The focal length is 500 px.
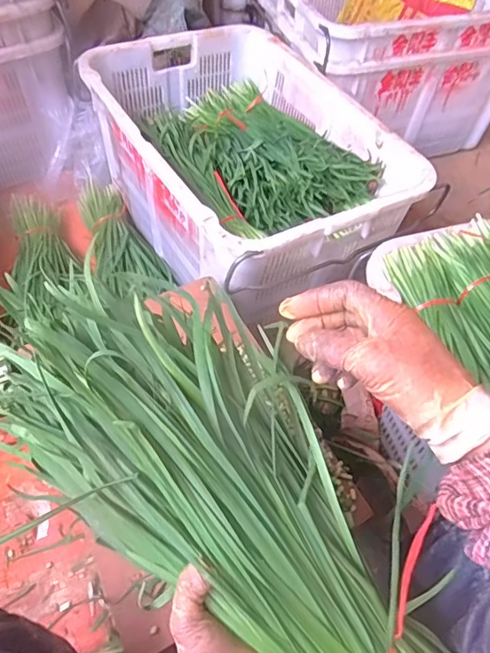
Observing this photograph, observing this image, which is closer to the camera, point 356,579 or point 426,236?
point 356,579

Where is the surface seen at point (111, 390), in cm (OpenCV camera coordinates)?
(-10.0, 4.8, 37.6)

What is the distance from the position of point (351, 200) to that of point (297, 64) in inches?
14.82

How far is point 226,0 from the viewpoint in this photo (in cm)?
154.2

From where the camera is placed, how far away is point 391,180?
1.047 m

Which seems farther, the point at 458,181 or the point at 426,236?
the point at 458,181

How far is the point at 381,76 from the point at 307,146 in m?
0.353

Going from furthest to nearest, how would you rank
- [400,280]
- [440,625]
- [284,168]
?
[284,168]
[400,280]
[440,625]

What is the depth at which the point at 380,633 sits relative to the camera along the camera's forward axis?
1.258 feet

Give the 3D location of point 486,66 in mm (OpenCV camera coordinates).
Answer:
(631, -680, 1321)

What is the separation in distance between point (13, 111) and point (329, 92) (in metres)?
0.760

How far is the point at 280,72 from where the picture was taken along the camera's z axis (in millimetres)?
1232

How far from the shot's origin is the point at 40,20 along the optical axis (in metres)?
1.111

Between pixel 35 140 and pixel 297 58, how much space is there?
693mm

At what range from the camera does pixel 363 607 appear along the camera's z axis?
1.259ft

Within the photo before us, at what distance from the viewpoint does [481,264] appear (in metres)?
0.800

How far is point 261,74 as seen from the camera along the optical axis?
128.3cm

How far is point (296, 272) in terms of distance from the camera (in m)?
0.930

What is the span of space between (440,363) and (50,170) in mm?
1252

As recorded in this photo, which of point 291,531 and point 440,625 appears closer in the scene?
point 291,531

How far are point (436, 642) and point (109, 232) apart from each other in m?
1.022

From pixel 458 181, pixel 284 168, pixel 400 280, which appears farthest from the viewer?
pixel 458 181

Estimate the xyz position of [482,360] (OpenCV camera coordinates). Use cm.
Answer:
(33.0, 4.7, 70.0)
